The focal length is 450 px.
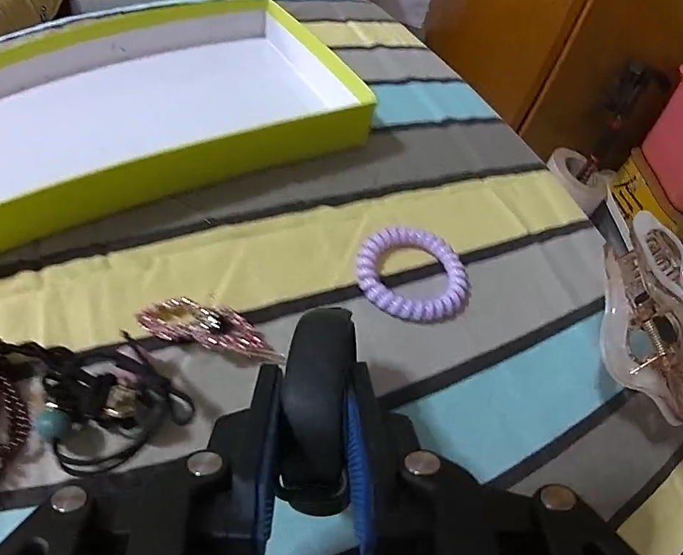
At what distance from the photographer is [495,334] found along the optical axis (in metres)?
0.202

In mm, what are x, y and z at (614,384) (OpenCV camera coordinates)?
(144, 57, 200)

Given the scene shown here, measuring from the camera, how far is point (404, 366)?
0.604ft

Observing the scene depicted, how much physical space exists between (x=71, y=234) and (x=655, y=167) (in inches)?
35.53

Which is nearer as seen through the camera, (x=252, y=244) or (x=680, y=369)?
(x=680, y=369)

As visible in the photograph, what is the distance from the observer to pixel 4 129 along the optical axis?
0.674 ft

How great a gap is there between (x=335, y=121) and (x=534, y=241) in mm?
132

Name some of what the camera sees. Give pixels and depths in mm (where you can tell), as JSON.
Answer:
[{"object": "lime-green box", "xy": [121, 190], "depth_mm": 183}, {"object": "black bangle", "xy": [318, 387]}, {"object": "purple spiral hair tie", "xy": [412, 274]}, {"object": "pink beaded clip", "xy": [201, 329], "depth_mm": 165}]

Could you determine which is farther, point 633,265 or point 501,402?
point 501,402

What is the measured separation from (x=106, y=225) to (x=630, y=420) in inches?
11.03

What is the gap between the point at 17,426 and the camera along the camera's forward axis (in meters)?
0.130

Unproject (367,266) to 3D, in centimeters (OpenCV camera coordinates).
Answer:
(1.2, -0.5, 20.1)

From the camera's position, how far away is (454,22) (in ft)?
3.490

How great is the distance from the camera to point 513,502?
71 millimetres

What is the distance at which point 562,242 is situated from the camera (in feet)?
0.818

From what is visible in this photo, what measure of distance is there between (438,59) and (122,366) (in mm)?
340

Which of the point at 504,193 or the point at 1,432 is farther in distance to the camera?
the point at 504,193

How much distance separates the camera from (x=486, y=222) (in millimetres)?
242
